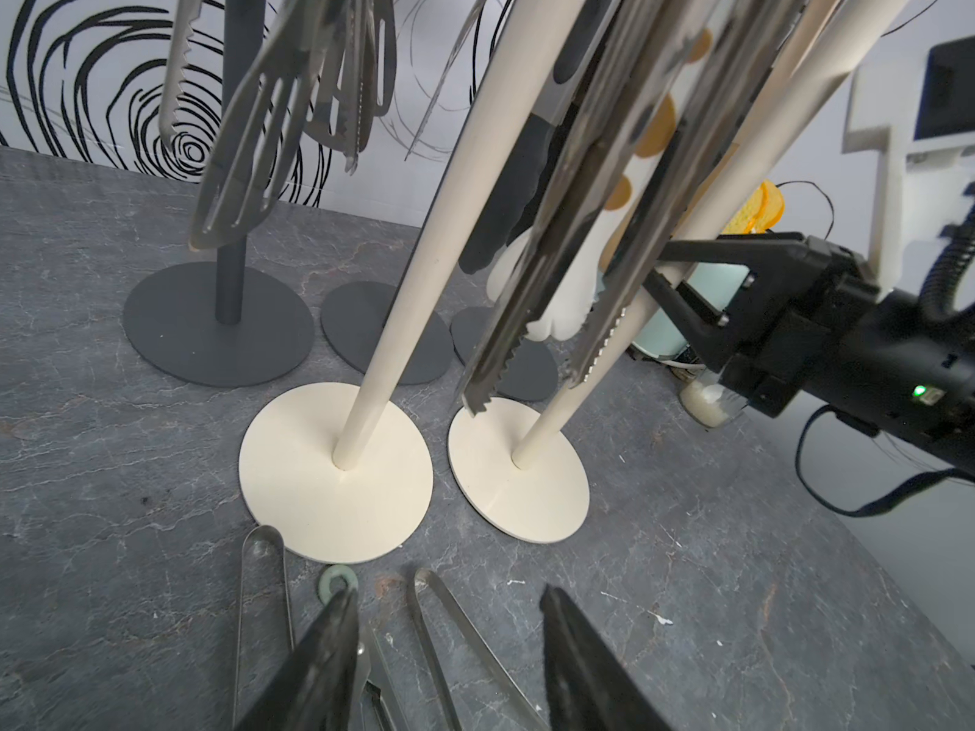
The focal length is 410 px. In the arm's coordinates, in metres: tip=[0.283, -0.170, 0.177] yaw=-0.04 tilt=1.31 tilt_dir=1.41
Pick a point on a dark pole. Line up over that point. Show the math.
Dark pole: at (241, 44)
Spot straight below the gripper: (303, 726)
Offset right in the picture: about -0.129 m
Offset up in the picture: about 0.233 m
Picture right, in the arm's axes = (cos(yaw), sin(yaw)) = (cos(-0.04), sin(-0.04)) = (0.999, -0.040)
Picture up, in the arm's axes = (-sin(yaw), cos(yaw)) = (0.040, 0.999)
Move = offset right * picture right + offset up * picture up = -0.129 * (0.999, -0.040) + 0.233 * (0.040, 0.999) = (-0.120, 0.238) m
Target = tip + move = (0.283, -0.170) + (-0.120, 0.238) = (0.163, 0.068) m
Length of the move = sqrt((-0.120)^2 + 0.238^2) = 0.267 m
Lined up before the move (within 0.02 m)? 0.267 >= 0.02, so no
